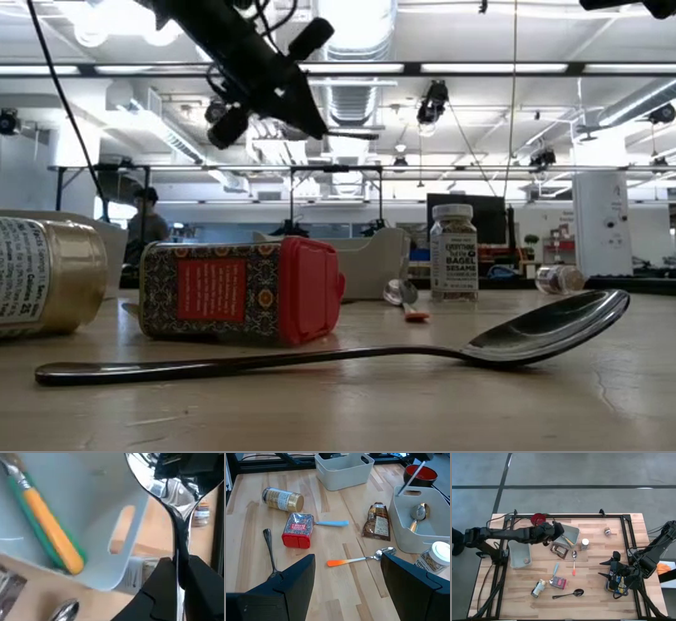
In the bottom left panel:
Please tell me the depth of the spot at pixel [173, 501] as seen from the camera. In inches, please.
Around 3.8 in.

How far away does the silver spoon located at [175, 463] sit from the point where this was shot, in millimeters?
Looks like 93 mm.

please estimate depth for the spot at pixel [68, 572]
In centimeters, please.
27.6 cm or so.

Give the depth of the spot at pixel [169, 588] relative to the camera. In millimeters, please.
About 75 mm from the camera.

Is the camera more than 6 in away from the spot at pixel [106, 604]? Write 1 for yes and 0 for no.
1

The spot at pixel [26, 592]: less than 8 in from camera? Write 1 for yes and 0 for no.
0

